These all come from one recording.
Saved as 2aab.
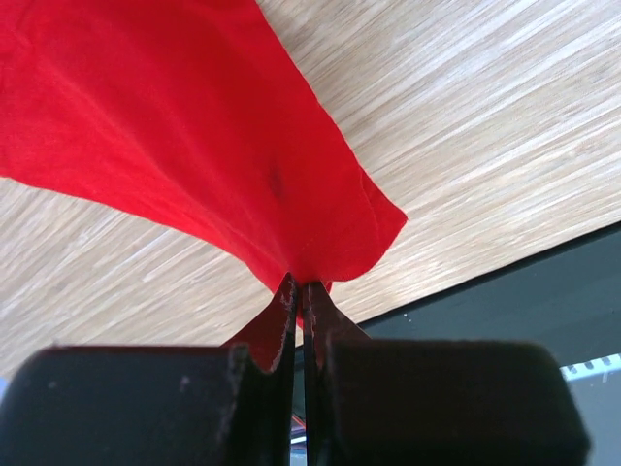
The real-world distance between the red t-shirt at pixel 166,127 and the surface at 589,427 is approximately 40 cm.
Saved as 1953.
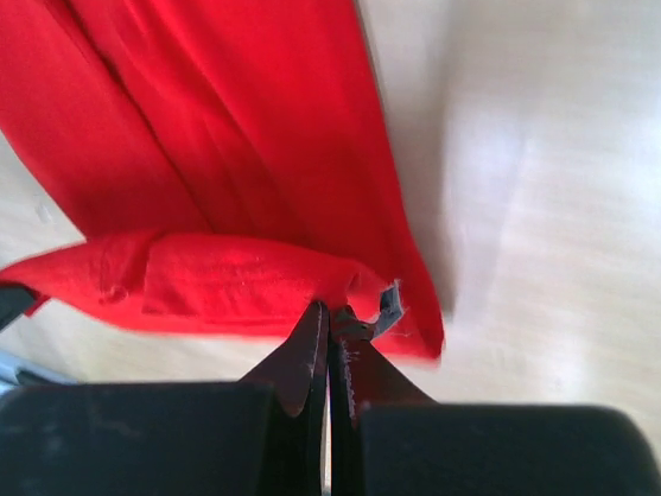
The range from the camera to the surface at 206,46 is 21 cm.
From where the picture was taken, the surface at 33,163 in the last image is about 30 cm away.
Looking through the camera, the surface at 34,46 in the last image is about 25 cm away.
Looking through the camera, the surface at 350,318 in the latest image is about 12 cm away.
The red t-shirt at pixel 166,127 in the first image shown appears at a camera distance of 19 cm.
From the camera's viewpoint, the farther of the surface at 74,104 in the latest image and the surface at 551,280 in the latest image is the surface at 74,104 in the latest image.
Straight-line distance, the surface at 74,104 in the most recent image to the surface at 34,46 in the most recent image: 3 cm.
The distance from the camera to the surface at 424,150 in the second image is 21 cm.
